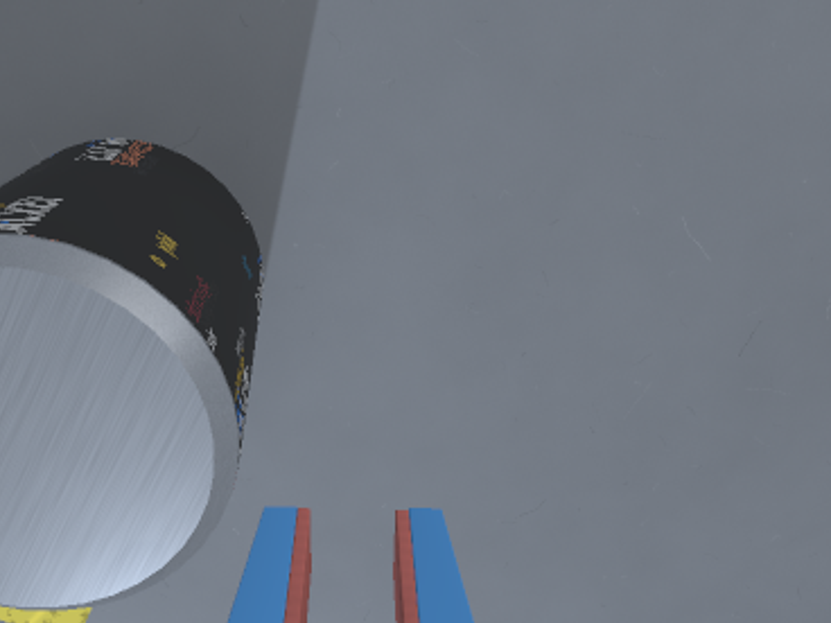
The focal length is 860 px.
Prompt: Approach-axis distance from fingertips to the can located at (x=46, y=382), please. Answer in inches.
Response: The can located at (x=46, y=382): 1.4 in.

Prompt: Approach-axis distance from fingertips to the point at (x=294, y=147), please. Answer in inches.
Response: The point at (x=294, y=147): 5.8 in.

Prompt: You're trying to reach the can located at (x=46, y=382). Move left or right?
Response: Pretty sure it's left.

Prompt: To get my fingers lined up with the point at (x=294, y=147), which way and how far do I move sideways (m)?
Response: Probably 0.017 m to the left.

